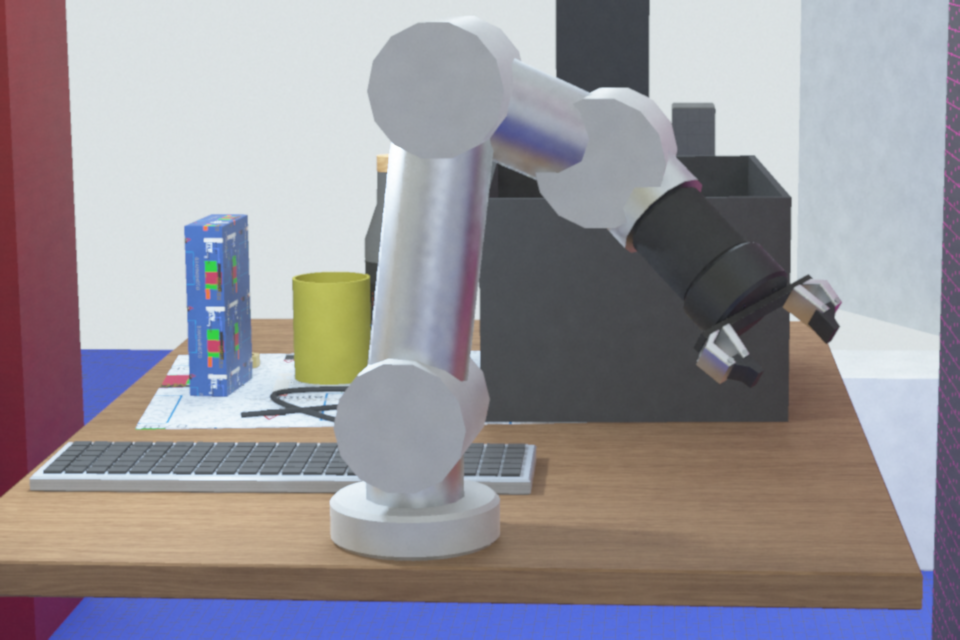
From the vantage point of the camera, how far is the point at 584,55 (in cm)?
545.6

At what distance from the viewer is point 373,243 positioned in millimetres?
2385

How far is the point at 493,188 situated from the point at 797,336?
0.472 metres

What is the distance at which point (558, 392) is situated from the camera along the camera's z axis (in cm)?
211.0

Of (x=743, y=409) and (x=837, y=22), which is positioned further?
(x=837, y=22)

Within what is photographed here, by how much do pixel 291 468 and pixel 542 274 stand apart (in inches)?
13.92

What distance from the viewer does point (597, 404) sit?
6.926 feet

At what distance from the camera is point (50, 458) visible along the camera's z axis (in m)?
1.996

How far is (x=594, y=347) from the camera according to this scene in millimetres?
2101

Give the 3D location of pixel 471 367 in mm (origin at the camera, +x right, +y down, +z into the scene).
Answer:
(-7, 38, 1726)

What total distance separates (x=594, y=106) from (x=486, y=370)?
19.66 inches

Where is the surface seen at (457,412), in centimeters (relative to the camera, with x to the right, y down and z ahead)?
(-1.7, 7.0, 163.8)

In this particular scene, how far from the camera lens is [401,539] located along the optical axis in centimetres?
165.1

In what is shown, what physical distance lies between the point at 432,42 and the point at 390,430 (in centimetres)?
29.6

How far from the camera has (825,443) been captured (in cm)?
202.3

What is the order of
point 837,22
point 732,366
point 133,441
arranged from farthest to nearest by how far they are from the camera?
point 837,22, point 133,441, point 732,366

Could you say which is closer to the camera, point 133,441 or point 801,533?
point 801,533

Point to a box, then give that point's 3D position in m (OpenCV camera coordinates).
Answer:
(218, 304), at (-0.270, -0.016, 2.231)
